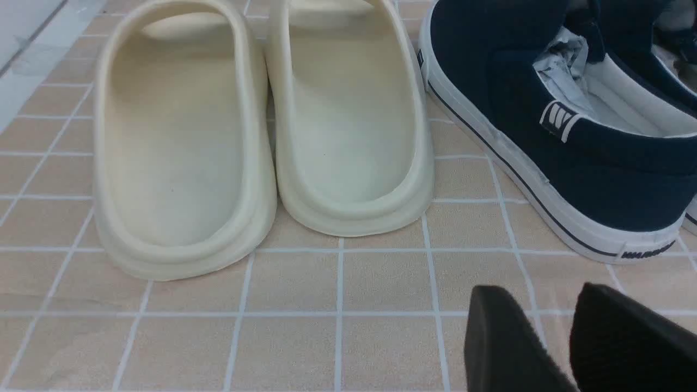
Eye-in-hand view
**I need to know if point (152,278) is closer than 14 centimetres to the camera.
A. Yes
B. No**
B. No

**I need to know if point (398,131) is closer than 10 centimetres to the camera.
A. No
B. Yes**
A. No

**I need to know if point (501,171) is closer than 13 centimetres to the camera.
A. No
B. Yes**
A. No

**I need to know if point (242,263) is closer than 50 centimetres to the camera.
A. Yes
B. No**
A. Yes

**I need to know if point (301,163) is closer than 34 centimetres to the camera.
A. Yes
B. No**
A. Yes

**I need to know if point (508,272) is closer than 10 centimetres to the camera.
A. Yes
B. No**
B. No

